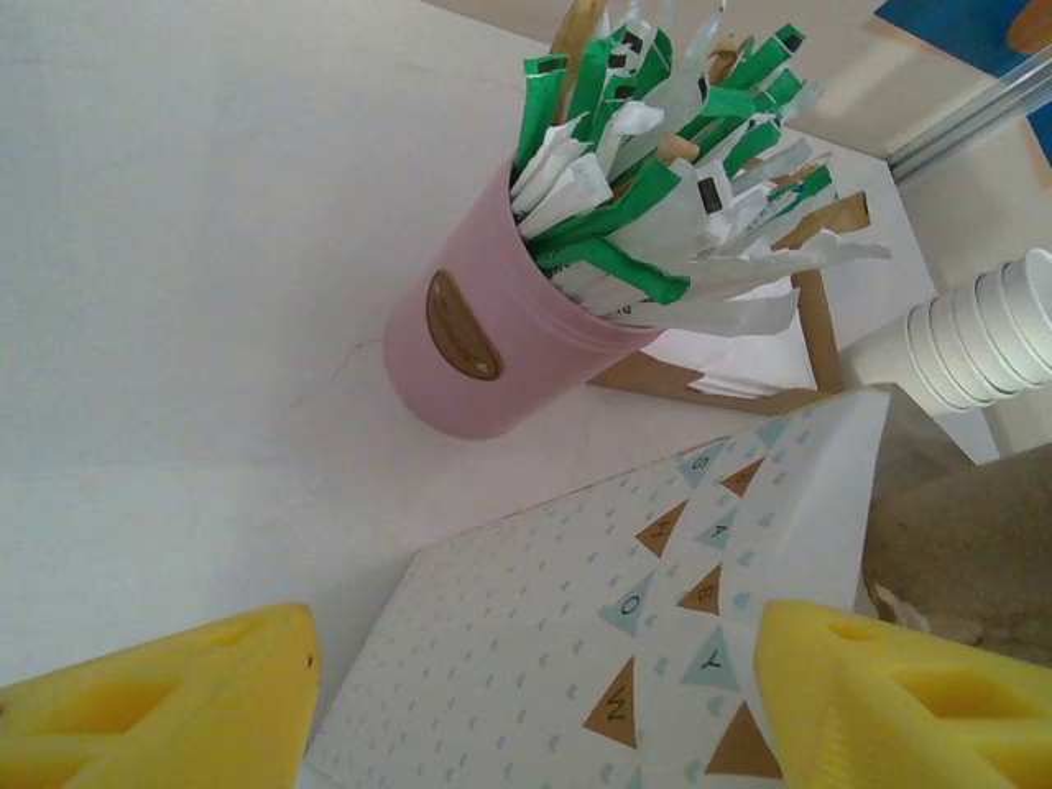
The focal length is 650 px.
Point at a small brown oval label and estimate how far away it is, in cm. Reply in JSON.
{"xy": [457, 336], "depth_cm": 30.4}
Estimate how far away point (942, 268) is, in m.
0.821
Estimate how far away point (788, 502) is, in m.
0.129
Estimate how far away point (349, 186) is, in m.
0.404
